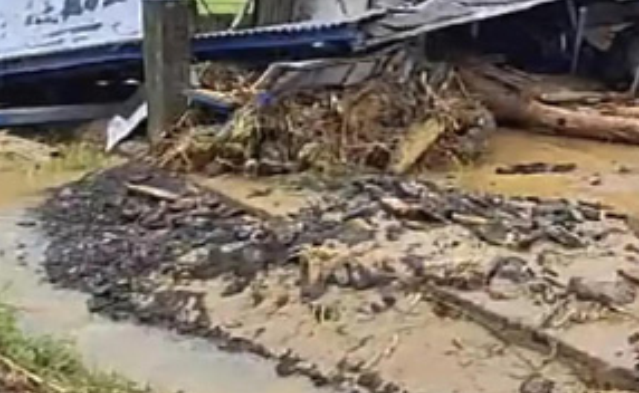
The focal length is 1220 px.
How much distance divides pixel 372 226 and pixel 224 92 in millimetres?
3676

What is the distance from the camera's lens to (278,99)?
9773 mm

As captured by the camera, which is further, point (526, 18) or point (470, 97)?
point (526, 18)

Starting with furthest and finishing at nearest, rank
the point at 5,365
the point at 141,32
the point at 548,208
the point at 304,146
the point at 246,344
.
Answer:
the point at 141,32
the point at 304,146
the point at 548,208
the point at 246,344
the point at 5,365

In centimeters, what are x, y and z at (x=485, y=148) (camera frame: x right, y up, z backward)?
(135, 40, -1007)

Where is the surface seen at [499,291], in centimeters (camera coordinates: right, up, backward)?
(84, -44, -588)

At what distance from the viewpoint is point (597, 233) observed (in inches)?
276

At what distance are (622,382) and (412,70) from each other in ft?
18.7

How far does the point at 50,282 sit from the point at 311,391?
89.6 inches

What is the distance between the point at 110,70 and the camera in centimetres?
1223

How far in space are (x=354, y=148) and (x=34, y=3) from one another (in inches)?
224

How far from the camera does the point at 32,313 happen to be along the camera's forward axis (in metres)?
6.42

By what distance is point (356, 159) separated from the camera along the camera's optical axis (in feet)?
30.6

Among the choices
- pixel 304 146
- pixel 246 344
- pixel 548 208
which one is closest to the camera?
pixel 246 344

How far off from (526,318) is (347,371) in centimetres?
82

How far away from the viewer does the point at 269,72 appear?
10.3 m

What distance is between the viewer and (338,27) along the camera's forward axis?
9881 mm

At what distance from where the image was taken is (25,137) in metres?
11.8

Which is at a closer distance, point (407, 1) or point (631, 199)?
point (631, 199)

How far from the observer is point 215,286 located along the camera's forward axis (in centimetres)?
667

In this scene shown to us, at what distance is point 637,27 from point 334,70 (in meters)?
4.11

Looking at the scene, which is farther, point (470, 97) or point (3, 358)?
point (470, 97)

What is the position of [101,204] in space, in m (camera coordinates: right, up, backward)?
(-1.57, -0.06, -8.78)
